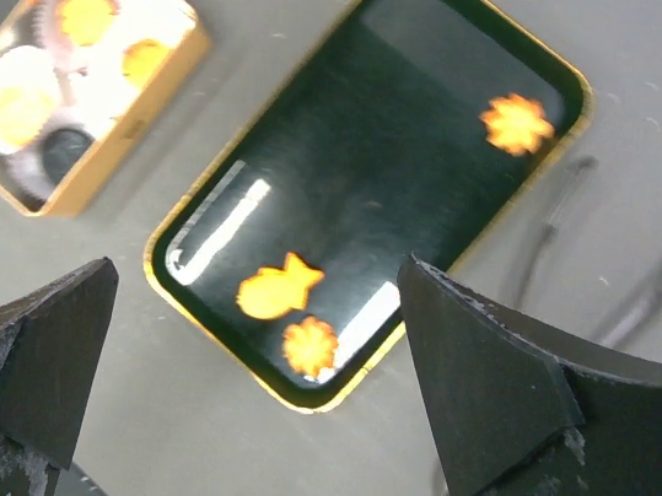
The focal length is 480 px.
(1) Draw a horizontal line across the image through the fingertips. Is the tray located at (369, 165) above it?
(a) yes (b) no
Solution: a
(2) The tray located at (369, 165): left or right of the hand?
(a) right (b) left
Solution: a
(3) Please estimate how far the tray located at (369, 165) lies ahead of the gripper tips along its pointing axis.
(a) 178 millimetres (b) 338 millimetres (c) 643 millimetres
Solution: a
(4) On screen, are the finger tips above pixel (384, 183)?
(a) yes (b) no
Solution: b
